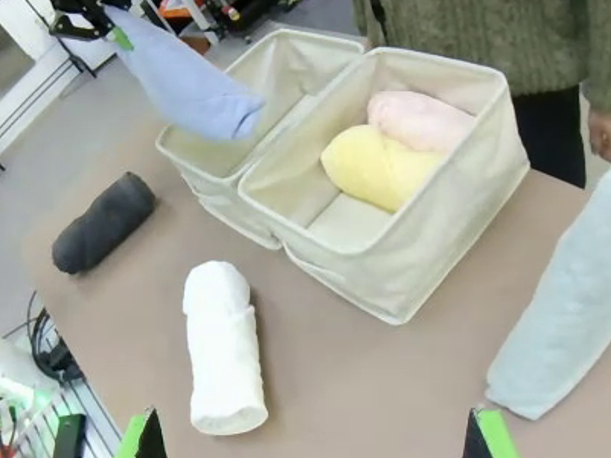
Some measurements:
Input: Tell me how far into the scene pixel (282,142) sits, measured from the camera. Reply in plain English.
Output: From the look of it, pixel (282,142) is 26.6 inches from the camera.
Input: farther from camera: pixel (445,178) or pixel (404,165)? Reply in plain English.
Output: Comparing pixel (445,178) with pixel (404,165), the object at greater depth is pixel (404,165).
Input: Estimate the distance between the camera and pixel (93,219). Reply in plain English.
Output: The range from the camera to pixel (93,219) is 34.9 inches.
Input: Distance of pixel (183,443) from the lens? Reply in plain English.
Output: The z-distance from the camera to pixel (183,443) is 24.8 inches.
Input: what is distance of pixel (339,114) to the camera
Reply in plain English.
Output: Pixel (339,114) lies at roughly 28.2 inches from the camera.
